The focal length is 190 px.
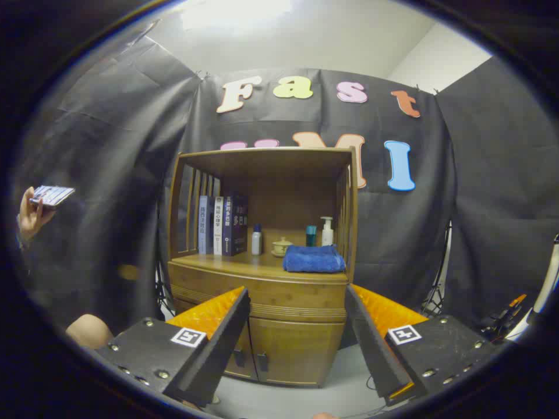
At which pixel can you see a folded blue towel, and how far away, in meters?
(314, 259), 0.504 meters

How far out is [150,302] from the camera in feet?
2.41

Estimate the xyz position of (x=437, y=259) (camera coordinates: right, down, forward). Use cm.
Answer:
(86.4, 31.3, 74.7)

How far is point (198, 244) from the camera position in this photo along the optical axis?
697 mm

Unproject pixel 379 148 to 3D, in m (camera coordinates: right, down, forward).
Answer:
(0.505, -0.370, 0.842)

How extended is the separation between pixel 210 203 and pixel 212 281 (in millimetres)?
372

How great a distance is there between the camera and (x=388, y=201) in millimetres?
806

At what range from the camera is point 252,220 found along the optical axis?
2.861 ft

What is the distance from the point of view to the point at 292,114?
3.085 feet

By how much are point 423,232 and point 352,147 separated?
66.4 centimetres

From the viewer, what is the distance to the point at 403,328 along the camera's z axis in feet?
0.20

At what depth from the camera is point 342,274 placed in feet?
1.54

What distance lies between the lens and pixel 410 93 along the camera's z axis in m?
0.84

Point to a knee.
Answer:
(89, 331)

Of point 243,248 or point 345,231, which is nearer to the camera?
point 345,231

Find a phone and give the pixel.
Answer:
[53, 195]

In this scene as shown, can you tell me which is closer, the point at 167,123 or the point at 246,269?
the point at 246,269

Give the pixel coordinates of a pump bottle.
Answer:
(327, 231)

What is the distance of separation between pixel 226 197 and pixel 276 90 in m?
0.87

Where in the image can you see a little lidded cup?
(282, 247)

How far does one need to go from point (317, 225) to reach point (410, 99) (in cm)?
116.4

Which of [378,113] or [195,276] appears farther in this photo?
[378,113]

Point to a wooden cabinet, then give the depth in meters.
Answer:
[262, 273], 0.490 meters
